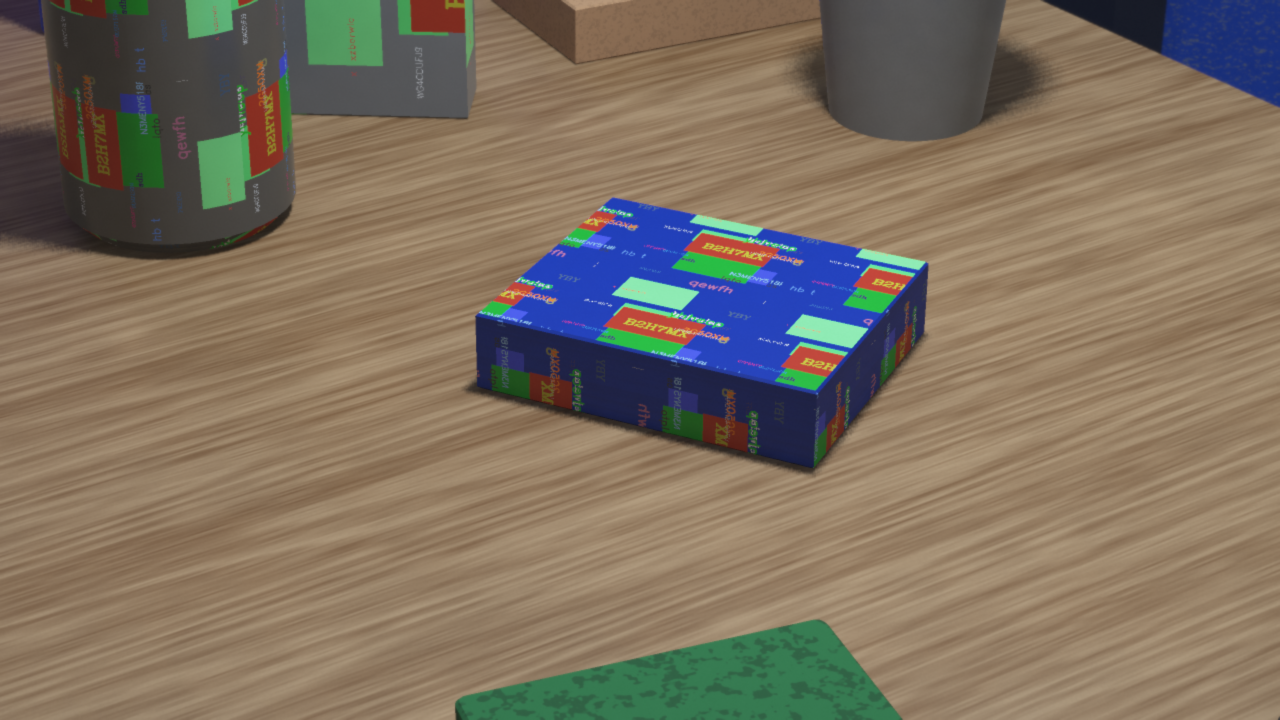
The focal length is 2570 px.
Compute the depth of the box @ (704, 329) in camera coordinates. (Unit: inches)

around 30.2 inches

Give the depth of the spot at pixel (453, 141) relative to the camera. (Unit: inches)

around 37.5 inches

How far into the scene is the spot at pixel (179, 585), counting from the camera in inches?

around 27.2 inches

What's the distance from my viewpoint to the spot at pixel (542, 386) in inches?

around 30.5 inches

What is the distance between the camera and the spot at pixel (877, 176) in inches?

around 36.5 inches

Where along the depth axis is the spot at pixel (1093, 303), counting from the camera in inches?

around 33.1 inches

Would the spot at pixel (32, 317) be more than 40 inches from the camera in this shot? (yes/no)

no

